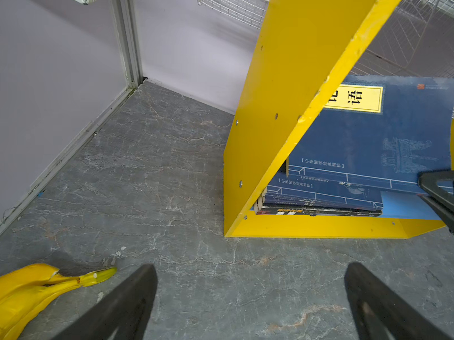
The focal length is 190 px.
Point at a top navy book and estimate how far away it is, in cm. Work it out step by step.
Position in the image: (377, 137)
Edge pixels: (367, 185), (379, 76)
Span in the image = sqrt((379 - 367)^2 + (185 - 76)^2) = 110 px
Real span: about 12.5 cm
Distance = focal length * real span / span in the image = 190 * 12.5 / 110 = 21.6 cm
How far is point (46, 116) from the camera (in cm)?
35.4
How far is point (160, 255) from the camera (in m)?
0.335
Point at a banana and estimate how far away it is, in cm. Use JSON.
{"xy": [19, 294], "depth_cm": 22.6}
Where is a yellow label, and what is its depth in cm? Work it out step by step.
Position in the image: (352, 97)
Edge pixels: (352, 110), (354, 85)
Span in the image = sqrt((354 - 352)^2 + (110 - 85)^2) = 25 px
Real span: about 2.9 cm
Distance = focal length * real span / span in the image = 190 * 2.9 / 25 = 22.0 cm
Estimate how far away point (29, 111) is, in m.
0.325
